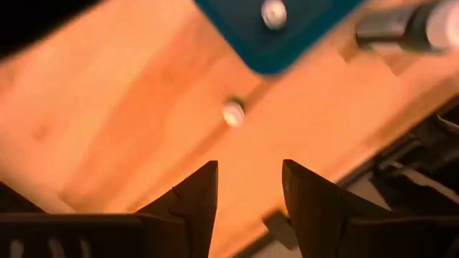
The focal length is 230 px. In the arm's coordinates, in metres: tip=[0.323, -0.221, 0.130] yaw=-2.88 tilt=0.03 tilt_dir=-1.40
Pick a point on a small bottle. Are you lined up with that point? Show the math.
Small bottle: at (413, 28)
Where the gripper would land: (241, 108)
Error right in the image ≈ 0.109 m
Error up in the image ≈ 0.069 m
Image right, in the arm's axes = (cos(yaw), sin(yaw)) = (cos(-2.88), sin(-2.88)) = (-0.966, -0.259)
Image up, in the arm's axes = (-sin(yaw), cos(yaw)) = (0.259, -0.966)
Move = error right × image right + error up × image up = 0.109 × (-0.966, -0.259) + 0.069 × (0.259, -0.966) = (-0.087, -0.095) m
New position = tip + move = (0.323, -0.221) + (-0.087, -0.095) = (0.236, -0.316) m
Distance to move = √((-0.087)² + (-0.095)²) = 0.129 m
Lined up (within 0.02 m)? 0.129 ≥ 0.02, so no
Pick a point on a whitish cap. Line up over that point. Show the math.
Whitish cap: at (442, 29)
Where the gripper would land: (241, 108)
Error right in the image ≈ 0.111 m
Error up in the image ≈ 0.066 m
Image right, in the arm's axes = (cos(yaw), sin(yaw)) = (cos(-2.88), sin(-2.88)) = (-0.966, -0.259)
Image up, in the arm's axes = (-sin(yaw), cos(yaw)) = (0.259, -0.966)
Move = error right × image right + error up × image up = 0.111 × (-0.966, -0.259) + 0.066 × (0.259, -0.966) = (-0.090, -0.093) m
New position = tip + move = (0.323, -0.221) + (-0.090, -0.093) = (0.233, -0.314) m
Distance to move = √((-0.090)² + (-0.093)²) = 0.129 m
Lined up before moving (within 0.02 m)? 0.129 ≥ 0.02, so no
